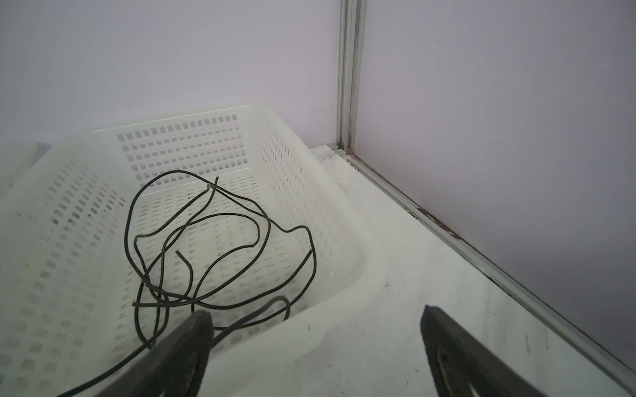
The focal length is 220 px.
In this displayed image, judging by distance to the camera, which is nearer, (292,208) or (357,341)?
(357,341)

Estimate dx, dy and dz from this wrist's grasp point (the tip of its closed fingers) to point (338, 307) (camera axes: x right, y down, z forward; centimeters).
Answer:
(1.4, 0.7, 2.5)

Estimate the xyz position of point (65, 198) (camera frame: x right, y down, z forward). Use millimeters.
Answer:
(-254, 6, 227)

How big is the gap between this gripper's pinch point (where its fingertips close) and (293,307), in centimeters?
13.5

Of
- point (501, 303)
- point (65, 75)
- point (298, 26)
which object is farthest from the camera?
point (298, 26)

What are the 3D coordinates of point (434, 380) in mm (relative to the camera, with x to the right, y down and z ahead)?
(46, 68, 85)

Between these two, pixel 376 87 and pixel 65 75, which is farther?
pixel 376 87

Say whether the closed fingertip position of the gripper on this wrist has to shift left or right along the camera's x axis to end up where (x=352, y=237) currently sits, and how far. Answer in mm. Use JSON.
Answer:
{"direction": "right", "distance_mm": 29}

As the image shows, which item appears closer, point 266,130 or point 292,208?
point 292,208

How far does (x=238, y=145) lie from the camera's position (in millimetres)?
377

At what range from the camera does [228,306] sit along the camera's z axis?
21.3 centimetres

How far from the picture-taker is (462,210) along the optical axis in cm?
32.2

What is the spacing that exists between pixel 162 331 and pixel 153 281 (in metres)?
0.06

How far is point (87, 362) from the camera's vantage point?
0.18 m

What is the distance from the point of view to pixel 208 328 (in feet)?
0.31

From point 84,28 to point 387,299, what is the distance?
17.42 inches

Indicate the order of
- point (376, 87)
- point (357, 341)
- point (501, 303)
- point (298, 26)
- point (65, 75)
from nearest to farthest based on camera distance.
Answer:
point (357, 341) → point (501, 303) → point (65, 75) → point (298, 26) → point (376, 87)

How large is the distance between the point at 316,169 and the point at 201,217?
0.19m

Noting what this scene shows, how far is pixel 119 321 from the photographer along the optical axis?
0.681 feet

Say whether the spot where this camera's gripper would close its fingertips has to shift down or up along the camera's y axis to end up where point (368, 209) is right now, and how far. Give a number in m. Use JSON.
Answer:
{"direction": "up", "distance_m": 0.027}

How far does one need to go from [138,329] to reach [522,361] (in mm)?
334

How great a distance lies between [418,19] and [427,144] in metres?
0.16

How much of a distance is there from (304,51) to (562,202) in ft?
1.30

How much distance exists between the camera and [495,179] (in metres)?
0.27

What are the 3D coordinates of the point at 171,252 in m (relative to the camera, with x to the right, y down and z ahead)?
(-0.169, 0.068, 0.264)

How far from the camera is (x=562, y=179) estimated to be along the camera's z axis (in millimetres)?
220

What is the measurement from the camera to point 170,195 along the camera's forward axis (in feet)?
1.14
